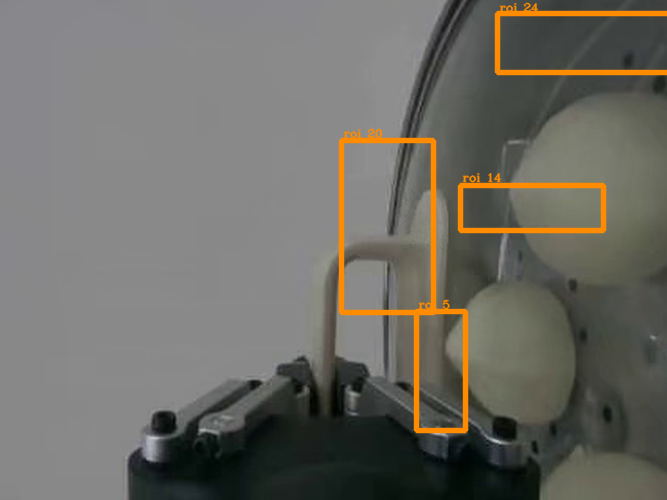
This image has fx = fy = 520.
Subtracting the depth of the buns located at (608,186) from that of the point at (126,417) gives 31 cm.
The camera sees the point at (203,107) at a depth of 51 cm.
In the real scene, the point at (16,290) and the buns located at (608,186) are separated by 52 cm, point to point.
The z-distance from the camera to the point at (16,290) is 50 cm.
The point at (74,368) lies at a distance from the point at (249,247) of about 21 cm.
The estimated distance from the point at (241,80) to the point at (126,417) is 36 cm.
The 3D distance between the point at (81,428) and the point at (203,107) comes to 34 cm.
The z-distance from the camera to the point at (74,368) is 50 cm.
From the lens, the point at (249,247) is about 53 cm away.
